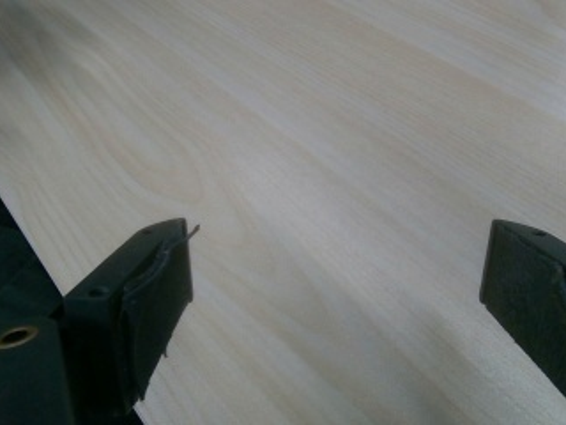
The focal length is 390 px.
Question: what's the gap in depth from pixel (483, 335) to pixel (229, 45)
In millimetres, please. Use a full sentence.
Answer: Relative to the camera, pixel (229, 45) is deeper than pixel (483, 335) by 86 millimetres.

Question: Is pixel (458, 46) nearer the camera than pixel (48, 46) is?
Answer: Yes

Question: which is nearer, pixel (471, 236) or pixel (87, 154)
Use a full sentence.
Answer: Looking at pixel (471, 236) and pixel (87, 154), the camera sits closer to pixel (471, 236).

Question: Measure pixel (483, 335) to pixel (471, 236), straight line. In millimetres, please. Use a full sentence.
Answer: The vector from pixel (483, 335) to pixel (471, 236) has a length of 35 millimetres.

